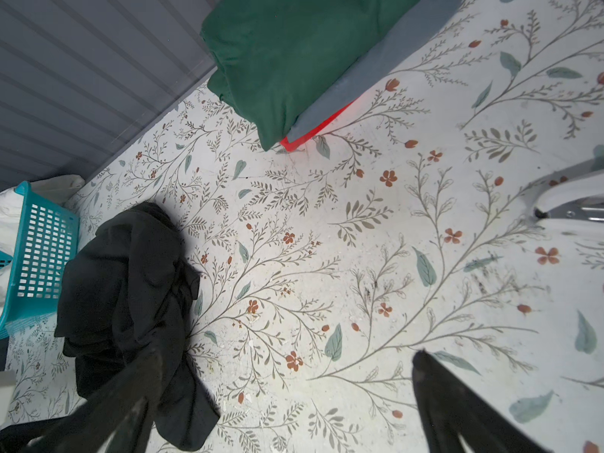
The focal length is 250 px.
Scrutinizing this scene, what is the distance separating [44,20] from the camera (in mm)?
340

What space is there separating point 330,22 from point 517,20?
179 millimetres

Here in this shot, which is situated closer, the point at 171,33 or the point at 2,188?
the point at 171,33

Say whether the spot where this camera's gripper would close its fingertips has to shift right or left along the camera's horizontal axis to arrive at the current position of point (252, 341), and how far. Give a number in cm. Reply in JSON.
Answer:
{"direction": "left", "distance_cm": 5.2}

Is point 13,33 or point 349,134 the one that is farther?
point 13,33

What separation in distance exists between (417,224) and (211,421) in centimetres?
30.7

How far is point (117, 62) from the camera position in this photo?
16.42 inches

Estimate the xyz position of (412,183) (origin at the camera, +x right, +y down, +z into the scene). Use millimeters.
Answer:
(110, -40, 260)

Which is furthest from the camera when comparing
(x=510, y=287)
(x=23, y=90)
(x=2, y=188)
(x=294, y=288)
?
(x=2, y=188)

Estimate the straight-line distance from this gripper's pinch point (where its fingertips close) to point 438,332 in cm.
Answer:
18.3

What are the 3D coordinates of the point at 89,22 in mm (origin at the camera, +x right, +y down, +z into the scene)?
(-323, -291, 359)

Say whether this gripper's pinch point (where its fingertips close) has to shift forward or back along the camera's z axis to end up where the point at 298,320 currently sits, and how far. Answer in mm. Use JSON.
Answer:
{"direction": "forward", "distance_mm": 186}

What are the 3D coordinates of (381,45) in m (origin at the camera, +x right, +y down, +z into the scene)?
(0.078, -0.168, 0.253)

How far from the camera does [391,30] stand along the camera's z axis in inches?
9.73

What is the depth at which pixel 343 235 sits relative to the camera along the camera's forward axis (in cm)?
27.9

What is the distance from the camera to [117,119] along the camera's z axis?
19.90 inches

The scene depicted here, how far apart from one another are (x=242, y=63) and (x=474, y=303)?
12.98 inches

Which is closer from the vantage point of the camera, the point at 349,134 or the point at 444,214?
the point at 444,214

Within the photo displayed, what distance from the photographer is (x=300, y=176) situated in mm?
319

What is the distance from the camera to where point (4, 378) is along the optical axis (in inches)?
7.41

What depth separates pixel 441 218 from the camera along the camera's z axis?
243 millimetres

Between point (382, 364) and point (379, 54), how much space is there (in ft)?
0.919

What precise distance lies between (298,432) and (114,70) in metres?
0.586

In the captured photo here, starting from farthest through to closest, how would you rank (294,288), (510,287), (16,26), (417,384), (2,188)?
(2,188), (16,26), (294,288), (510,287), (417,384)

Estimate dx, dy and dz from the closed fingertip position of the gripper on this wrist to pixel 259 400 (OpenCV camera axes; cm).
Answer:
(-4.1, 13.1, 18.5)

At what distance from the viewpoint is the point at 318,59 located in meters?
0.245

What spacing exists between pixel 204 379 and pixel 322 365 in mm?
162
